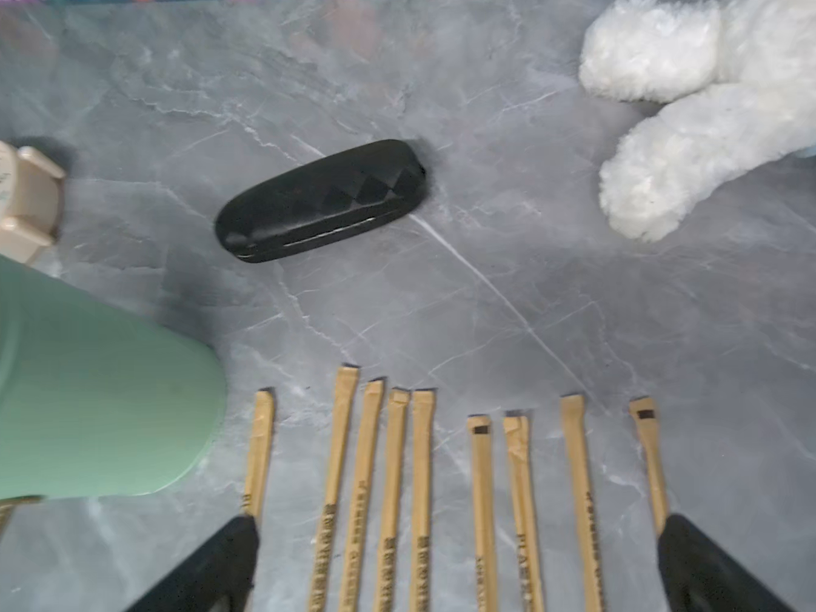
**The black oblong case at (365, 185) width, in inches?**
about 2.4 inches

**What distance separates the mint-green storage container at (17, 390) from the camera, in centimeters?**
about 16.7 centimeters

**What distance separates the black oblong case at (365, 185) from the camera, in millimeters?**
about 302 millimeters

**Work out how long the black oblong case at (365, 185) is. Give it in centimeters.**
about 16.4 centimeters

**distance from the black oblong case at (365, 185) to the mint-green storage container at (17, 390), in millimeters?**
about 212 millimeters

